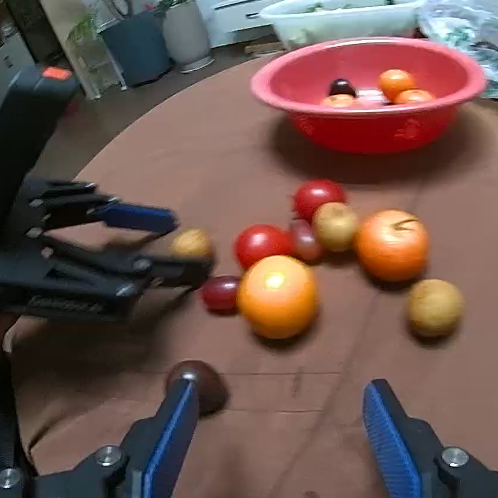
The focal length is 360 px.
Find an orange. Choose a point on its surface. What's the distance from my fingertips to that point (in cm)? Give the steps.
Where the fingertips would meet: at (281, 394), depth ≈ 12.9 cm
Orange: at (278, 299), depth ≈ 16.0 cm
Ahead = object depth − fingertip depth = 16.0 − 12.9 = 3.1 cm
Right of the fingertips ≈ -0.1 cm
Down from the fingertips ≈ -3.4 cm
Total distance = √(ahead² + right² + down²) = √(3.1² + (-0.1)² + (-3.4)²) = 4.6 cm
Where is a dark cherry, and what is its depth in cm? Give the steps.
Position in the image: (212, 390)
Edges: (173, 367), (225, 404)
Apparent span = √((225 − 173)² + (404 − 367)²) = 64 px
True span ≈ 3.0 cm
Depth = focal length × true span ÷ apparent span = 360 × 3.0 ÷ 64 = 16.9 cm
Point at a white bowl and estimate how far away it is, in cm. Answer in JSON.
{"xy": [366, 14], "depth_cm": 30.5}
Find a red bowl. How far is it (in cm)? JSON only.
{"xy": [294, 81], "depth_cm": 30.0}
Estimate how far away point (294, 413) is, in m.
0.16
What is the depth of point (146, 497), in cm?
6.7
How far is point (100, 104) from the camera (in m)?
2.25
